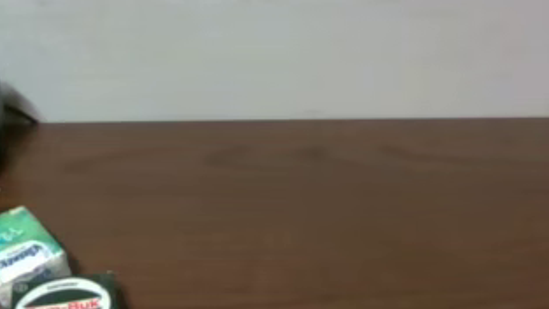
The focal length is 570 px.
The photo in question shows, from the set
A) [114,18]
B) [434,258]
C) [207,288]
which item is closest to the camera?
[207,288]

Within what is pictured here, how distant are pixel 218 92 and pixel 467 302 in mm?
331

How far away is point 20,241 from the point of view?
1.145 feet

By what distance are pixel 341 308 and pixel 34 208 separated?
259mm

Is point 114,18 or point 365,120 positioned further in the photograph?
point 365,120

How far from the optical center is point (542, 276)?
40.1cm

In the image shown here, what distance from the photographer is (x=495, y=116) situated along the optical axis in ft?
2.121

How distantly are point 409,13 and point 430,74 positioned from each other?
69 mm

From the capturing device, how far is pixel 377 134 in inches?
23.55

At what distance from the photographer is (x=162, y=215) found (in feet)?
1.452

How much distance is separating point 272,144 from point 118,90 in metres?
0.173

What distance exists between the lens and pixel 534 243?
43.5cm

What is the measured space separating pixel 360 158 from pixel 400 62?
0.400ft

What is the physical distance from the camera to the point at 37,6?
0.542 meters

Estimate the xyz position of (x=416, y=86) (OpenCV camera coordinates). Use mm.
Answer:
(140, -67, 623)

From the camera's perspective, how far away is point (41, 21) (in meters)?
0.549

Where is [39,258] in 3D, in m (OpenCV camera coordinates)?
(-0.148, 0.066, 0.338)

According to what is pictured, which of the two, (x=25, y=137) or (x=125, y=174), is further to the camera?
(x=25, y=137)

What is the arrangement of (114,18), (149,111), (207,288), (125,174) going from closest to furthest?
(207,288), (125,174), (114,18), (149,111)

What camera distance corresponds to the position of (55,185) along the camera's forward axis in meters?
0.478

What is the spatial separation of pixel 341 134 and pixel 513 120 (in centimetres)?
18.2

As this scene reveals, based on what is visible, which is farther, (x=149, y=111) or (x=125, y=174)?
(x=149, y=111)

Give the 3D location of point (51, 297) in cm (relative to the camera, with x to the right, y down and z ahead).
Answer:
(-12.9, 8.3, 31.1)
